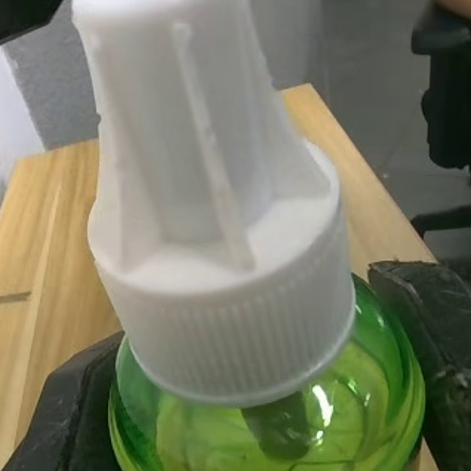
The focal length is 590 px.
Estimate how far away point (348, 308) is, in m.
0.066
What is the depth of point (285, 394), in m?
0.065
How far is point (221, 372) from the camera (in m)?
0.064
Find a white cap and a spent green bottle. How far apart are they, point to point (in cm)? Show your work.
White cap: at (216, 231), depth ≈ 5.9 cm
Spent green bottle: at (265, 399), depth ≈ 6.5 cm
Difference in the image plane ≈ 1.9 cm
Depth difference = 6.5 - 5.9 = 0.6 cm
Straight-line distance = √(difference in the image plane² + depth difference²) = √(1.9² + 0.6²) = 2.0 cm
